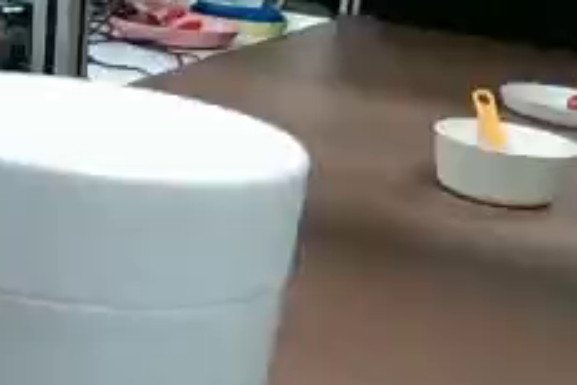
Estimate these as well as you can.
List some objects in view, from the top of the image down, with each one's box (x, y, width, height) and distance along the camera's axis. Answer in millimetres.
- pink plate: [110, 15, 130, 35]; 1383 mm
- orange spoon: [472, 88, 38, 64]; 828 mm

